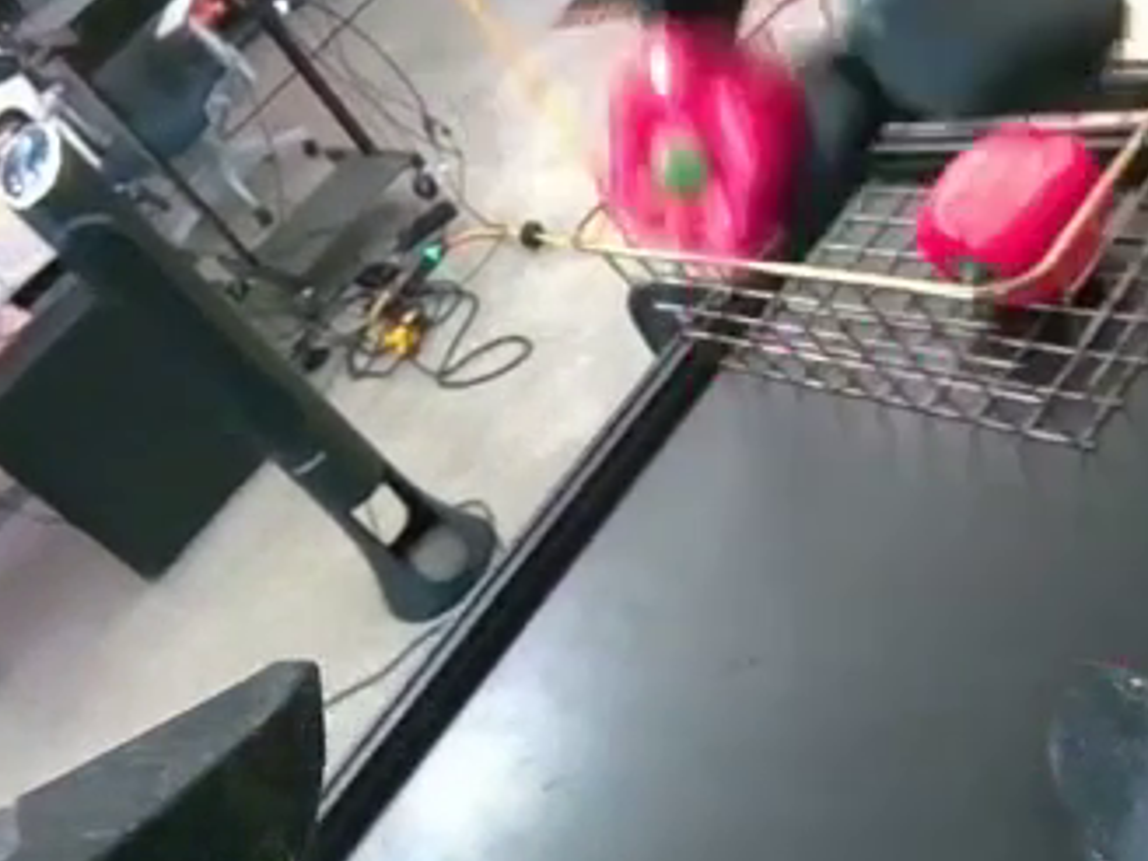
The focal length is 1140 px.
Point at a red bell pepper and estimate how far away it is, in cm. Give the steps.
Pixel: (1006, 201)
Edge pixels: (941, 174), (1100, 249)
Apparent size = sqrt((1100 - 941)**2 + (249 - 174)**2) = 176 px
Physical size ~ 8.3 cm
Distance = focal length * physical size / apparent size = 1140 * 8.3 / 176 = 53.8 cm
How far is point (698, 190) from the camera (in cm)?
34.6
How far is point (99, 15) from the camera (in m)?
3.042
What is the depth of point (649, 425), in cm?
66.8
